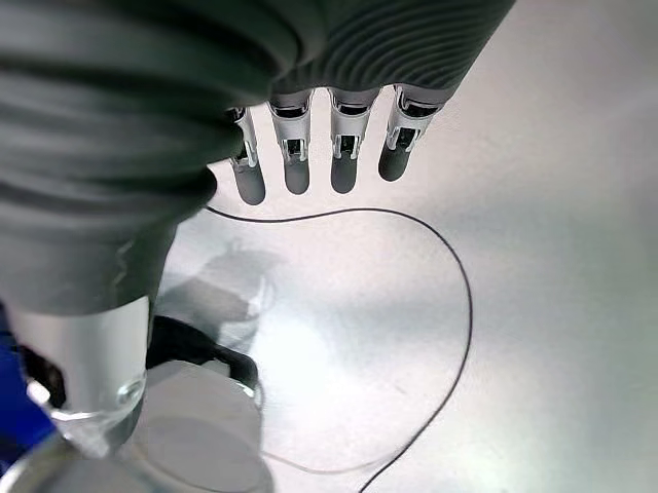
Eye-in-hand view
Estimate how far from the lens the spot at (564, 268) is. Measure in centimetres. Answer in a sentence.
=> Relative to the camera, the spot at (564, 268) sits at a depth of 63 cm.
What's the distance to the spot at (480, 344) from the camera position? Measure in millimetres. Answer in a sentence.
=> Measured from the camera, the spot at (480, 344) is 590 mm away.
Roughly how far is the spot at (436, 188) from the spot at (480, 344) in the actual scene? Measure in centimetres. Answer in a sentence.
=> The spot at (436, 188) and the spot at (480, 344) sit about 30 cm from each other.
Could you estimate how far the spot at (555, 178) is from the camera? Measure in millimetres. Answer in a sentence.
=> From the lens, the spot at (555, 178) is about 657 mm away.
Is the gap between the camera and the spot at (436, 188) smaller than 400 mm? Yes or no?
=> No
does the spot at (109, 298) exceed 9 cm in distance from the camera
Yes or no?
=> No
